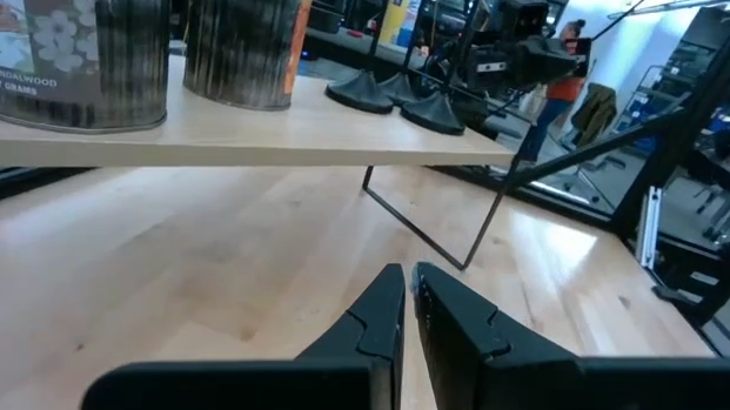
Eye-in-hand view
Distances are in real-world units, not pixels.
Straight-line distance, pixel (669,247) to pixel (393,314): 0.836 m.
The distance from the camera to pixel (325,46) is 1.045 m.
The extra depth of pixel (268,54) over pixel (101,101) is 0.084 m.
